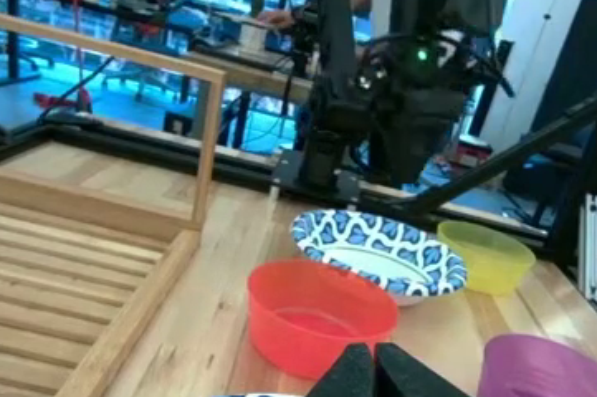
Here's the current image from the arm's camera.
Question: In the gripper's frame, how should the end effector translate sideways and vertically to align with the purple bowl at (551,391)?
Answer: Right: 17.2 centimeters, then down: 17.7 centimeters

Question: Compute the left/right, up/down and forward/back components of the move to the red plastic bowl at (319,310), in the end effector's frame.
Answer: Left: 1.4 centimeters, then down: 13.4 centimeters, then forward: 33.6 centimeters

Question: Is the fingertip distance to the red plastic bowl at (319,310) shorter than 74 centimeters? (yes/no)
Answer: Yes

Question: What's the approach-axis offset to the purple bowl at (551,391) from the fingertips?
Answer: 27.4 centimeters

